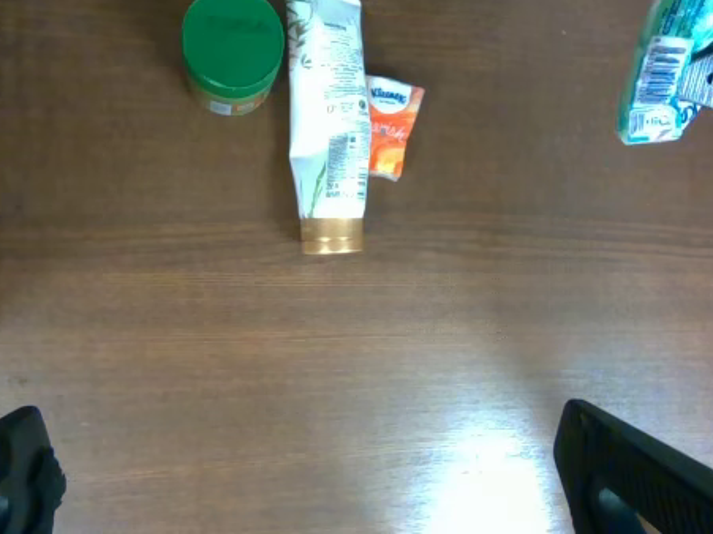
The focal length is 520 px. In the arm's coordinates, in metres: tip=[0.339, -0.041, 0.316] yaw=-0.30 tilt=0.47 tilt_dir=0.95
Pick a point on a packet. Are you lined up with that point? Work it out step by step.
Packet: pixel (394, 97)
Going straight down, the gripper lands at: (240, 287)
Error right in the picture: about 0.118 m
Error up in the picture: about 0.154 m
Picture right, in the arm's axes = (cos(yaw), sin(yaw)) = (cos(-0.30), sin(-0.30)) = (0.955, -0.296)
Picture up, in the arm's axes = (-sin(yaw), cos(yaw)) = (0.296, 0.955)
Move = error right * picture right + error up * picture up = 0.118 * (0.955, -0.296) + 0.154 * (0.296, 0.955) = (0.158, 0.112) m
Goal = tip + move = (0.339, -0.041) + (0.158, 0.112) = (0.497, 0.071) m
Distance to move = sqrt(0.158^2 + 0.112^2) = 0.194 m
Lined up (within 0.02 m)? 0.194 >= 0.02, so no
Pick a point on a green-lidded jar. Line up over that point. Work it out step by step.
Green-lidded jar: pixel (233, 29)
Going straight down, the gripper lands at: (240, 287)
Error right in the picture: about -0.010 m
Error up in the picture: about 0.173 m
Picture right, in the arm's axes = (cos(yaw), sin(yaw)) = (cos(-0.30), sin(-0.30)) = (0.955, -0.296)
Picture up, in the arm's axes = (-sin(yaw), cos(yaw)) = (0.296, 0.955)
Move = error right * picture right + error up * picture up = -0.010 * (0.955, -0.296) + 0.173 * (0.296, 0.955) = (0.042, 0.168) m
Goal = tip + move = (0.339, -0.041) + (0.042, 0.168) = (0.381, 0.127) m
Distance to move = sqrt(0.042^2 + 0.168^2) = 0.173 m
Lined up before moving (within 0.02 m)? 0.173 >= 0.02, so no
